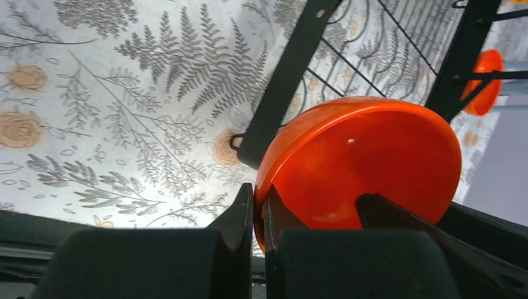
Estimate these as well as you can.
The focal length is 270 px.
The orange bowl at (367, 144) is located 7.0 centimeters from the end effector's fingertips.
